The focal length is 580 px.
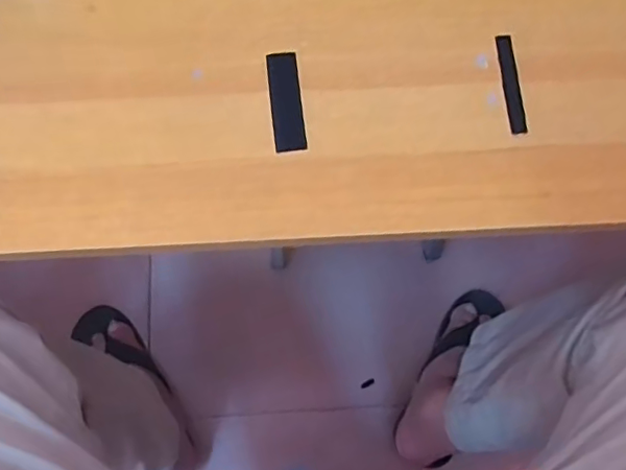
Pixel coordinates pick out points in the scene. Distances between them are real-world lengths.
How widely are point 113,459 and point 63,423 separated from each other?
0.516ft

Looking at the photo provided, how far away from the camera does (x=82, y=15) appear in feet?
1.22

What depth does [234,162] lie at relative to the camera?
352 mm

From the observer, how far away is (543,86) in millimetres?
379

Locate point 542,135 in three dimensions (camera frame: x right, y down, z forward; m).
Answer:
(0.139, -0.061, 0.365)

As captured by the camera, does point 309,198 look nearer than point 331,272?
Yes

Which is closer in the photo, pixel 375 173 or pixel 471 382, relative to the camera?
pixel 375 173

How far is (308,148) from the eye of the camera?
1.164 feet

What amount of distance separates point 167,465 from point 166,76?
43.7cm

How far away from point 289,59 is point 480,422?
0.42 m

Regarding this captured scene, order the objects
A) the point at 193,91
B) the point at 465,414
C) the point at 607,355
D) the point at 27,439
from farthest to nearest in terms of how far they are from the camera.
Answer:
the point at 465,414
the point at 607,355
the point at 193,91
the point at 27,439

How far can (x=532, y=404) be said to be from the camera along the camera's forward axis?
0.54m

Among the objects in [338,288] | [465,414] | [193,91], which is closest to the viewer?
[193,91]

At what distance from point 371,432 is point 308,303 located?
7.62 inches

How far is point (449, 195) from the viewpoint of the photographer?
350 mm

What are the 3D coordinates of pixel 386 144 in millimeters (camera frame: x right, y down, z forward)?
(44, -55, 357)

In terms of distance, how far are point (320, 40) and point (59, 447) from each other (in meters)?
0.30

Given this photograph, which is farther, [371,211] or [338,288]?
[338,288]

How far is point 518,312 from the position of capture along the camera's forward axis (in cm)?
64.9

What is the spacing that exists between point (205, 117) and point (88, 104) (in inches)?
2.89

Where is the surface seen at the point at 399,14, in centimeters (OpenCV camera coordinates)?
(5.7, -14.6, 38.9)

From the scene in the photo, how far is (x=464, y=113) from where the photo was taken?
0.37m

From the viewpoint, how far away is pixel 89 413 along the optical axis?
466 millimetres
